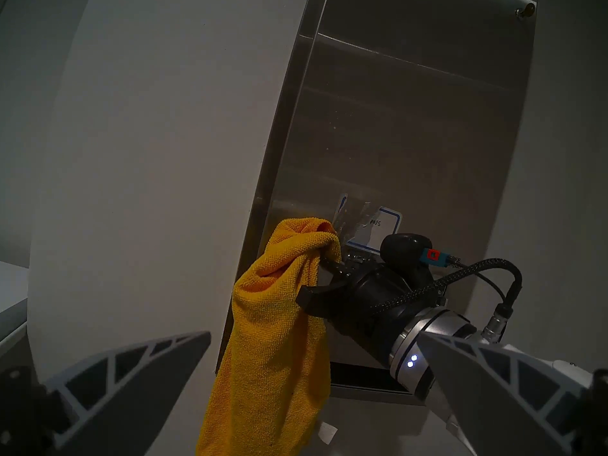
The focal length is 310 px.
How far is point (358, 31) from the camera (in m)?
0.338
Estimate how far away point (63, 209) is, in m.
0.363
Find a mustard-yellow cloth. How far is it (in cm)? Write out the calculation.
Location: (272, 386)
Edge pixels: (231, 333), (328, 356)
Size in pixels = sqrt((328 - 231)^2 + (356 - 333)^2) = 100 px
Real size ≈ 9.7 cm
Distance from the camera = focal length * real size / size in pixels = 310 * 9.7 / 100 = 30.1 cm
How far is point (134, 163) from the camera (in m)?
0.368
